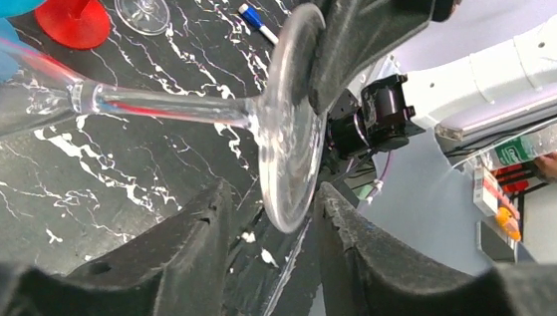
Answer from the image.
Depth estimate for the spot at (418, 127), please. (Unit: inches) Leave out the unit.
21.4

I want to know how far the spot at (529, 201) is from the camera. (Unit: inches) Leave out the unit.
112.9

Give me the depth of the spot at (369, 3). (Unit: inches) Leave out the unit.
6.0

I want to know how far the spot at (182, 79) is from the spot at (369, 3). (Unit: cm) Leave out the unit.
38.5

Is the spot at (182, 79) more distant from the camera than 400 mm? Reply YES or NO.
YES.

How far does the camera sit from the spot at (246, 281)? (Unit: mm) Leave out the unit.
487

